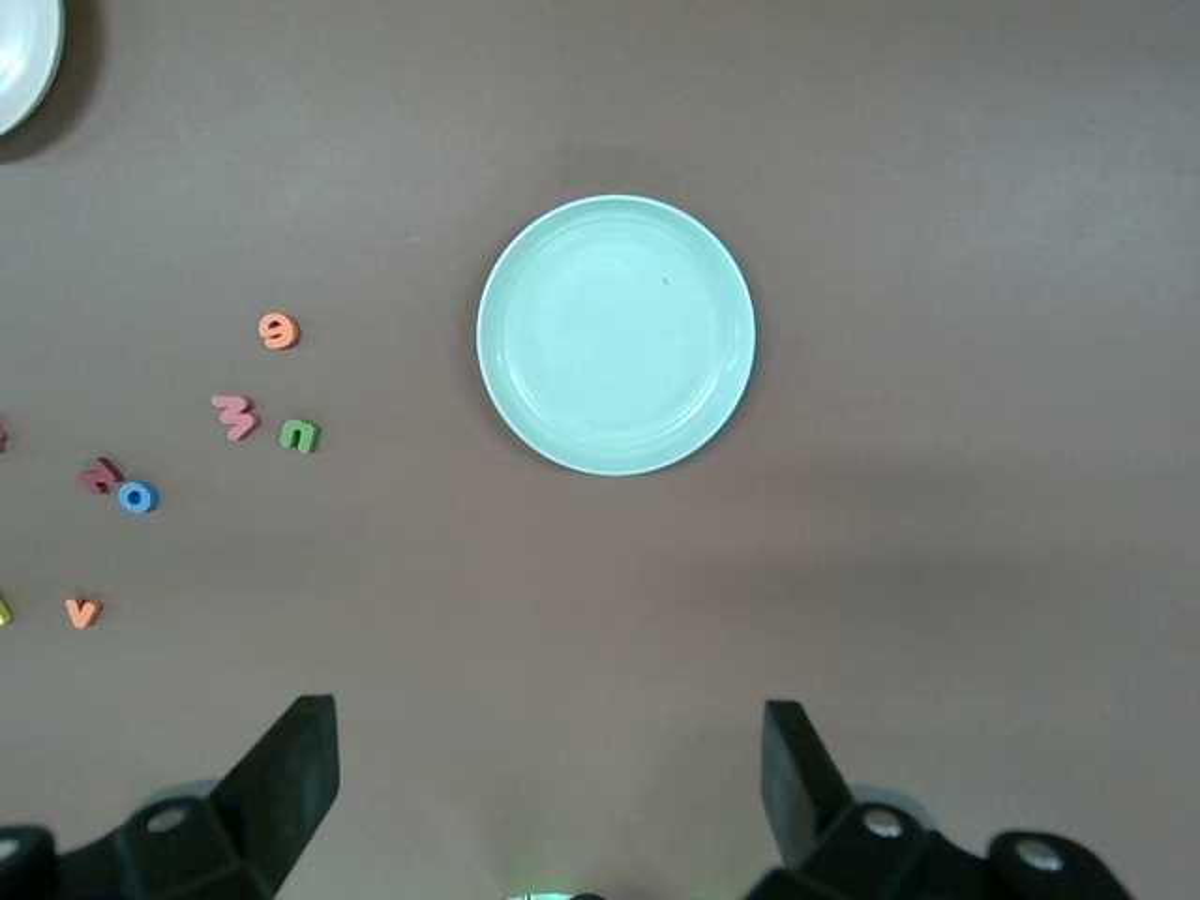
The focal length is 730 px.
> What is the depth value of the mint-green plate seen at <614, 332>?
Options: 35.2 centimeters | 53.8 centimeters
53.8 centimeters
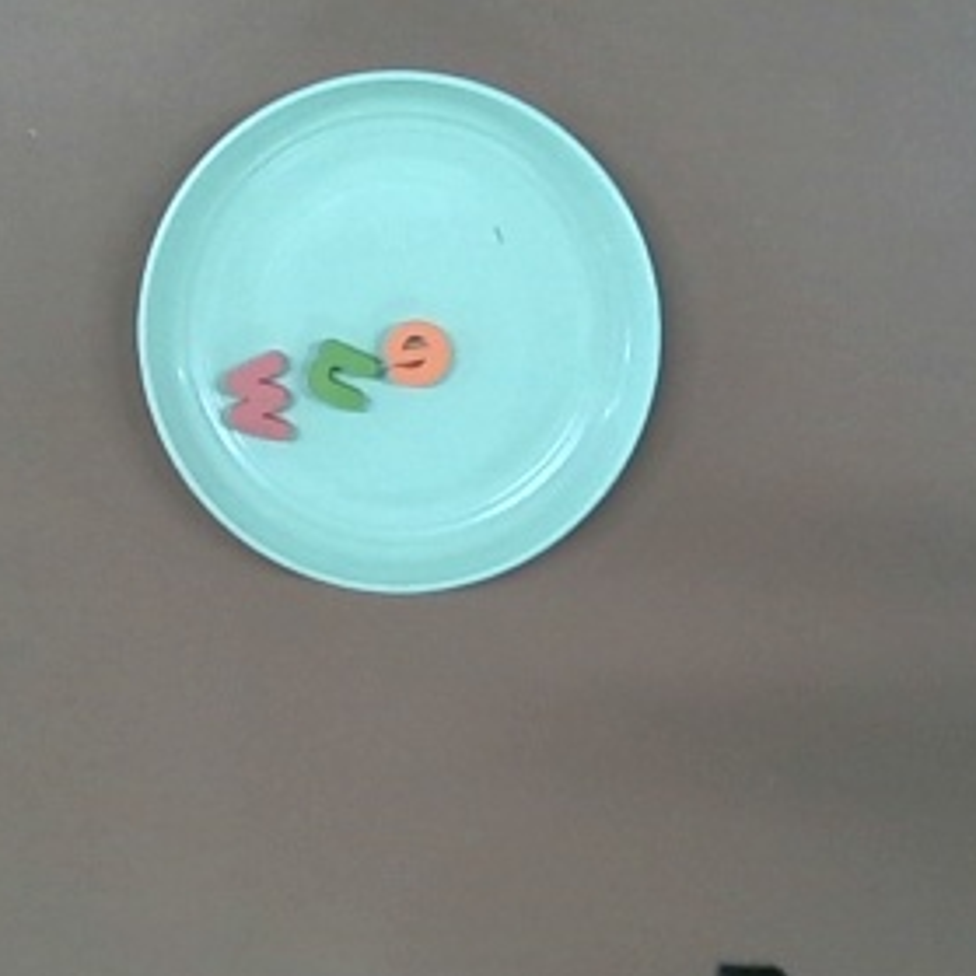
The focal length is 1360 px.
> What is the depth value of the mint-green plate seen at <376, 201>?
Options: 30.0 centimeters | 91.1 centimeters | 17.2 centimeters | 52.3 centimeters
52.3 centimeters
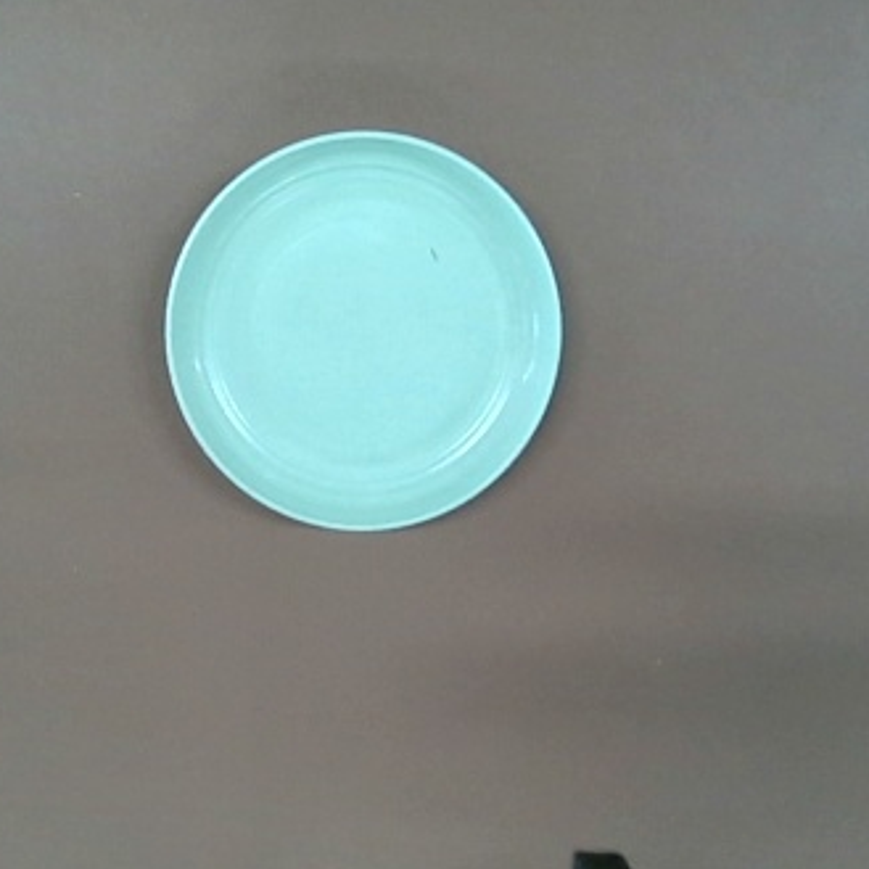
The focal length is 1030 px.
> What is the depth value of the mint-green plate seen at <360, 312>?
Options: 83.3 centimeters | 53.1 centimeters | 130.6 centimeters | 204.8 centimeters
53.1 centimeters
